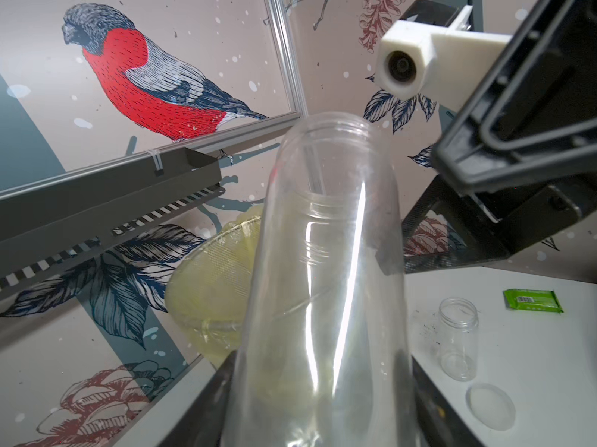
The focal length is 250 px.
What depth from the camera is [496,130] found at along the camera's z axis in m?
0.065

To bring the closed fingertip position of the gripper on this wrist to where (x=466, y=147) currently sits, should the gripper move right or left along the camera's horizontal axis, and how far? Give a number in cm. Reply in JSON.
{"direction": "right", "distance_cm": 3.8}

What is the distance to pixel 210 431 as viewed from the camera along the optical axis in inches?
2.65

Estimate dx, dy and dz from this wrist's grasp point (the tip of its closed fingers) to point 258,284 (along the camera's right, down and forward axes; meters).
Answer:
(-0.021, -0.029, -0.009)

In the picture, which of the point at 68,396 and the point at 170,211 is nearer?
the point at 170,211

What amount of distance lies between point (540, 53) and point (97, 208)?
42.7 cm

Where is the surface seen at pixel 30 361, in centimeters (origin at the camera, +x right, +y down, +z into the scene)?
(-42.3, 20.5, 43.9)

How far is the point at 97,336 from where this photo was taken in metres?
0.500

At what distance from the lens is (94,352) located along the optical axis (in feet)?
1.628

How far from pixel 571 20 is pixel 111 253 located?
2.060ft

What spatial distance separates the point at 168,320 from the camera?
58.8 centimetres

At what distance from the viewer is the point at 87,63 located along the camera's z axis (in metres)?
0.461

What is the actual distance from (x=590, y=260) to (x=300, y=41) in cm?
86.2

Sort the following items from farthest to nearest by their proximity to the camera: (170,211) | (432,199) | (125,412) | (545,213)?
(125,412)
(170,211)
(432,199)
(545,213)

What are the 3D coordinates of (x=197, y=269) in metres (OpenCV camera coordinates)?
(-0.147, 0.064, 0.385)

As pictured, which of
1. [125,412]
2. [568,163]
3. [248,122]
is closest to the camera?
[568,163]

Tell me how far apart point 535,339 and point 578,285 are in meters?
0.182

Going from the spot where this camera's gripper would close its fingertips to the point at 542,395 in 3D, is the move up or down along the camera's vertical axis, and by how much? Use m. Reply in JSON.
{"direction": "down", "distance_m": 0.188}

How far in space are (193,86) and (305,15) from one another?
349mm

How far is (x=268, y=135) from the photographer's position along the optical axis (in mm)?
752

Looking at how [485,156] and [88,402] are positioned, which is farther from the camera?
[88,402]

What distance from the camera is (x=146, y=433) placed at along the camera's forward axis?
48.2 centimetres

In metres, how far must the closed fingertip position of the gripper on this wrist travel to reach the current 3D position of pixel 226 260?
0.361

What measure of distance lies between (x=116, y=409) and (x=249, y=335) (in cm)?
63.4

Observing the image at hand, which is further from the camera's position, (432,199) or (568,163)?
(432,199)

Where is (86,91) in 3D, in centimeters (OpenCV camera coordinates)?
(-36.6, -21.7, 46.3)

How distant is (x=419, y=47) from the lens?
5.32 inches
